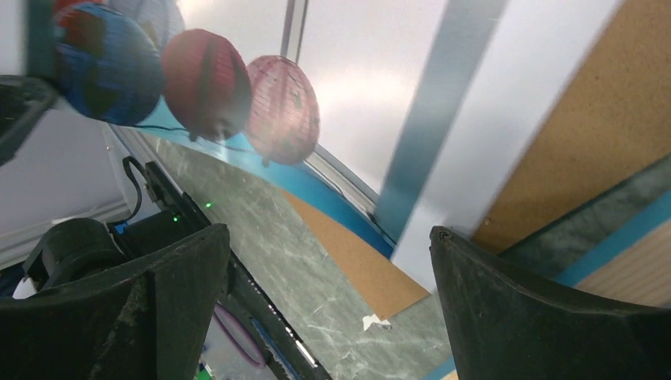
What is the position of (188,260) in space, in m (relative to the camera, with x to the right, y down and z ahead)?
(-0.049, 0.023, 0.110)

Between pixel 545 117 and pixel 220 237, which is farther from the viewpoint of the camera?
pixel 220 237

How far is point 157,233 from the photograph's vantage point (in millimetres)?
387

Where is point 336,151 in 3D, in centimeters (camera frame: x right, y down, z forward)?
(-0.3, -1.9, 18.0)

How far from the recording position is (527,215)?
0.126 metres

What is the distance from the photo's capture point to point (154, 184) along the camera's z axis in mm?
438

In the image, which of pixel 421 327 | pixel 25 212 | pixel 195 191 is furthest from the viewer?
pixel 25 212

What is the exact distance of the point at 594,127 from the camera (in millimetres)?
101

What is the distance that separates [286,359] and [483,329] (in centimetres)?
33.3

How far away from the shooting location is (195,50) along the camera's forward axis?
0.642ft

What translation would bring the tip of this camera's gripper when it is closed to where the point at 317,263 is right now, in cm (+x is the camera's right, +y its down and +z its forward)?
(-1.2, 3.6, 10.2)

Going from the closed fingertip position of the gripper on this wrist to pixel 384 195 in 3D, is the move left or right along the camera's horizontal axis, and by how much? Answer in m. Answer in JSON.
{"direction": "right", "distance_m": 0.027}

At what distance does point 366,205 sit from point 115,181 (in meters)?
0.677

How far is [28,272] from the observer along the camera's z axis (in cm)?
33.5

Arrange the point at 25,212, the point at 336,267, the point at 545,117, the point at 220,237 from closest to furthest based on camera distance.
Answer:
1. the point at 545,117
2. the point at 220,237
3. the point at 336,267
4. the point at 25,212

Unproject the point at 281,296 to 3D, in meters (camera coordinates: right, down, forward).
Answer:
(-0.057, 0.102, 0.323)

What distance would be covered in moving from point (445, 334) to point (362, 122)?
0.121 metres

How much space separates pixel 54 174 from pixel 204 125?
0.556m

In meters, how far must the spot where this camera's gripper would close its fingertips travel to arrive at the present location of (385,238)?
0.044

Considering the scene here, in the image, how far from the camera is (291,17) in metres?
0.169

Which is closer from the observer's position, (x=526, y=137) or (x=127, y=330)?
(x=127, y=330)

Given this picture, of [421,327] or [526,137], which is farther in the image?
[421,327]

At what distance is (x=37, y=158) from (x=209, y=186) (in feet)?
1.337

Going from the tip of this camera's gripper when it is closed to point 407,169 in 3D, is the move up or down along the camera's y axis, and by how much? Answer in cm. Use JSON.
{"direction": "up", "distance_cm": 2.7}

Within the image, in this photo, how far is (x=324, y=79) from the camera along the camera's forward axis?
168 millimetres

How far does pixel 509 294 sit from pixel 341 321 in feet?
0.658

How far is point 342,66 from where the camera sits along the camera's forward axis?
15.8 centimetres
